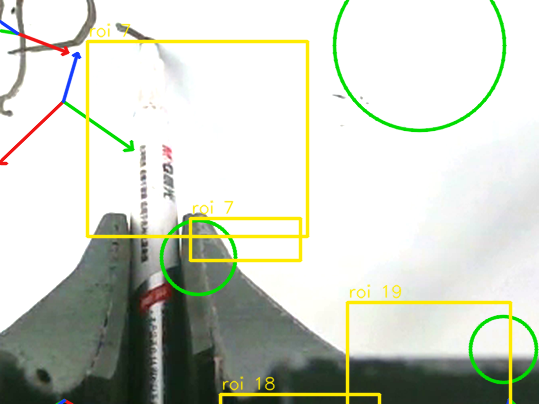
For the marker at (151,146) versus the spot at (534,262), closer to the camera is the marker at (151,146).
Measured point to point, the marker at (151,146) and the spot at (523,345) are 16 cm apart.
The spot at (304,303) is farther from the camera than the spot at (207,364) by 17 cm.
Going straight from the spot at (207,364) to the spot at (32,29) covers 14 cm.
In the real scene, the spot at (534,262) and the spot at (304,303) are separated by 7 cm, point to point.
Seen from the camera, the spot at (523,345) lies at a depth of 25 cm.
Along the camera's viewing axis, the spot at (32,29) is 18 cm out.
